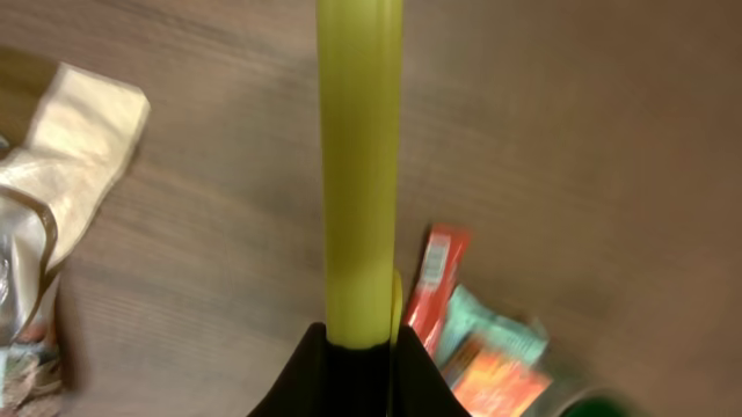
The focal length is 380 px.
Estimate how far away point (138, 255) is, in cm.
23.7
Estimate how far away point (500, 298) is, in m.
0.287
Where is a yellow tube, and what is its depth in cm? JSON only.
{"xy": [359, 23], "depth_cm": 5.5}
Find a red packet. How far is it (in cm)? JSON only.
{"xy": [446, 239], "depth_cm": 26.5}
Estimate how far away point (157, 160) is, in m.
0.227
